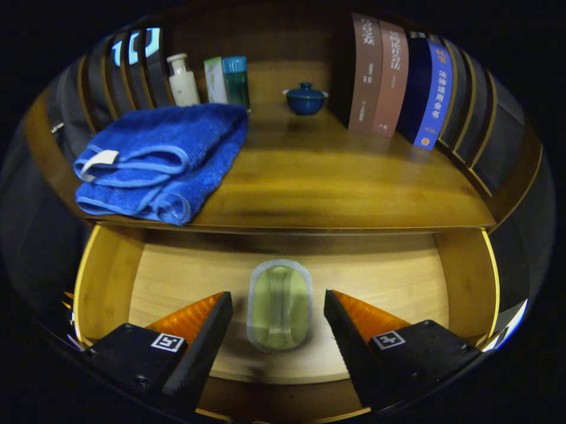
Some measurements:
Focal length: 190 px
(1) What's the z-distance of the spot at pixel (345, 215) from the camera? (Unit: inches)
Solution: 5.8
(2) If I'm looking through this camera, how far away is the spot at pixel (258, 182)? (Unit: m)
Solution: 0.176
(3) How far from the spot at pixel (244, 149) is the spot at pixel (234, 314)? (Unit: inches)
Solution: 9.0
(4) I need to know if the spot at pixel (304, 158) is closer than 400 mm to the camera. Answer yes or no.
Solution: Yes
